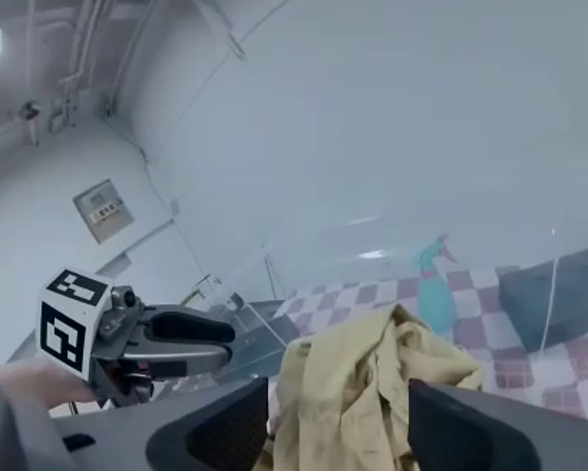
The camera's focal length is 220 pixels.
(1) From this vantage point, how far off is the spot at (x=211, y=89)? Use m. Round it. Number only.
Solution: 1.5
(2) Distance of the spot at (x=491, y=244) from the lens? Use m. Round it. Number only.
Solution: 0.5
(3) Between the spot at (x=311, y=180) and the spot at (x=151, y=150), which is further from where the shot was taken?
Solution: spot at (x=151, y=150)
